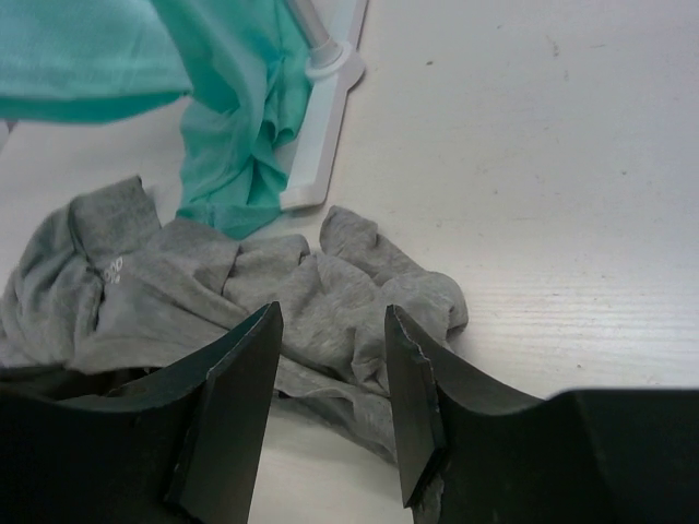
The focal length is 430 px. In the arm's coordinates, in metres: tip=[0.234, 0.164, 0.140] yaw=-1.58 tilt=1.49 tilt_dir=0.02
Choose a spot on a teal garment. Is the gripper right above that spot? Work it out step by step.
Teal garment: at (81, 60)
Spot straight below the gripper: (416, 414)
Gap right in the image ≈ -0.106 m
Gap up in the image ≈ 0.124 m
Image right, in the arm's axes = (cos(yaw), sin(yaw)) = (cos(-1.58), sin(-1.58)) = (-0.009, -1.000)
Image up, in the arm's axes = (-sin(yaw), cos(yaw)) = (1.000, -0.009)
Move = gap right × image right + gap up × image up = -0.106 × (-0.009, -1.000) + 0.124 × (1.000, -0.009) = (0.125, 0.105) m
Goal = tip + move = (0.234, 0.164) + (0.125, 0.105) = (0.359, 0.269) m
Distance to move = √(0.125² + 0.105²) = 0.163 m
Lined up (within 0.02 m)? 0.163 ≥ 0.02, so no
